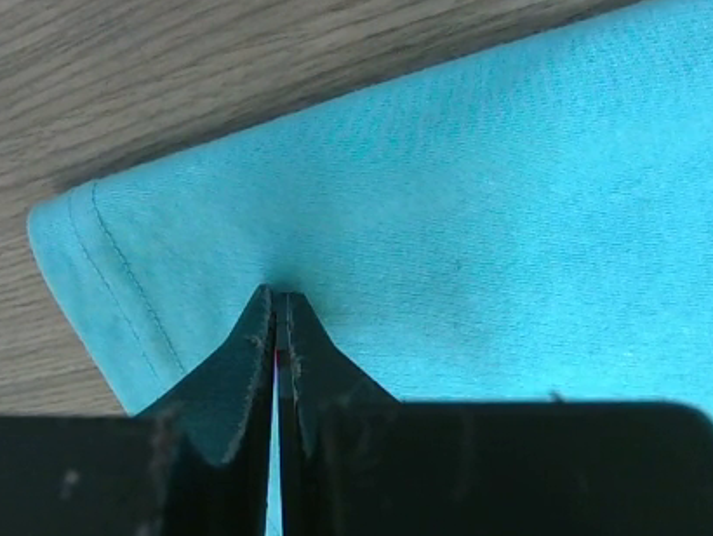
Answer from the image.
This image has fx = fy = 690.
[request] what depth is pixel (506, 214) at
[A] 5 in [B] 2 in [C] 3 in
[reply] [A]
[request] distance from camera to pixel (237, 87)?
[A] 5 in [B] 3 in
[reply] [A]
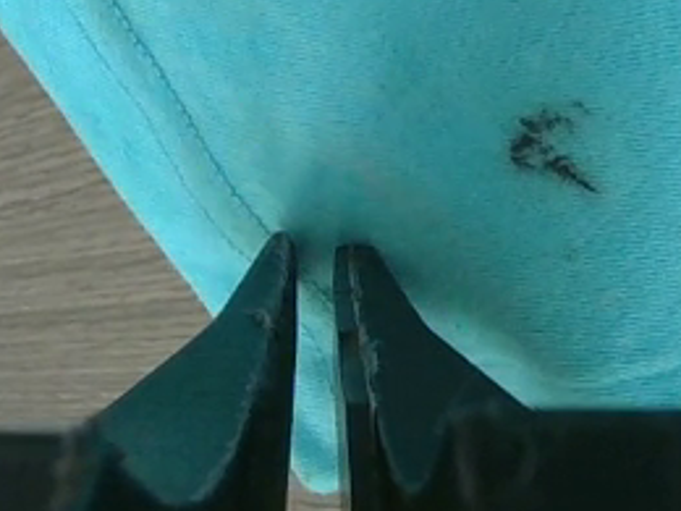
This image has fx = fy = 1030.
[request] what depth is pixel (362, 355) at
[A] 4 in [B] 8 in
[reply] [A]
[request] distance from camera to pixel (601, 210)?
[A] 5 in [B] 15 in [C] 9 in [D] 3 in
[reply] [A]
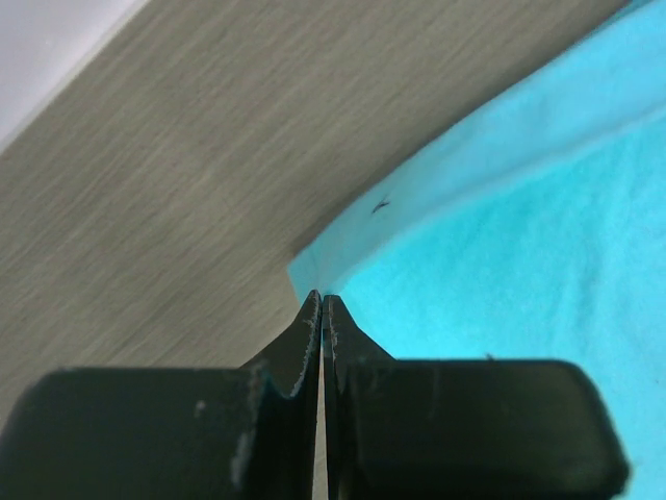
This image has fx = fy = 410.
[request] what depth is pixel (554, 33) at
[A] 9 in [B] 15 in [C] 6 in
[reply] [A]
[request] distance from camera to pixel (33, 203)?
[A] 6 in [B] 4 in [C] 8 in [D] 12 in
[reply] [D]
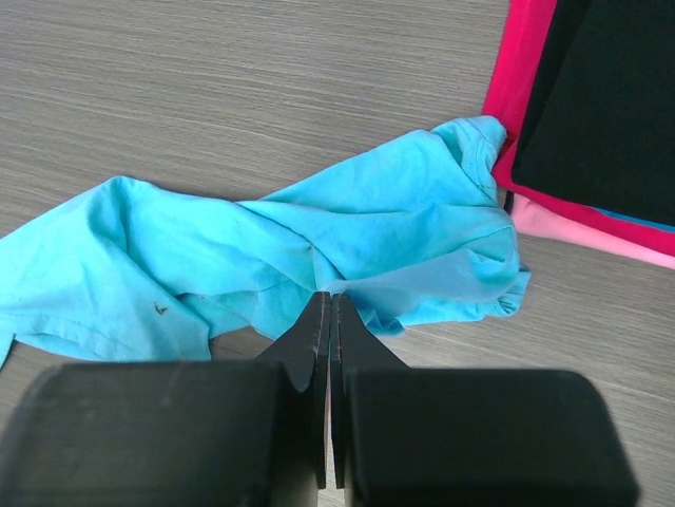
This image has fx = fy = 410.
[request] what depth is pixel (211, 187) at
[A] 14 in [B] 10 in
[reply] [A]
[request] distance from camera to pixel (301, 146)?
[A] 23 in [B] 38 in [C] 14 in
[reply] [C]
